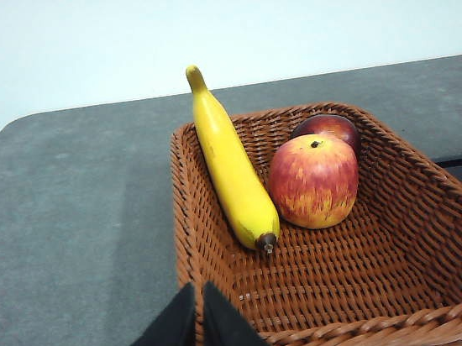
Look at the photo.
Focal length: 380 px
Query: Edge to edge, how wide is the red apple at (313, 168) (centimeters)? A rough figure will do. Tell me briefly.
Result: 7 centimetres or so.
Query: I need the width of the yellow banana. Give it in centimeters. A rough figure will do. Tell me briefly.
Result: The yellow banana: about 4 centimetres.
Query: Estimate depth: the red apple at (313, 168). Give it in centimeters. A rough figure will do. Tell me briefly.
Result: Estimated at 28 centimetres.
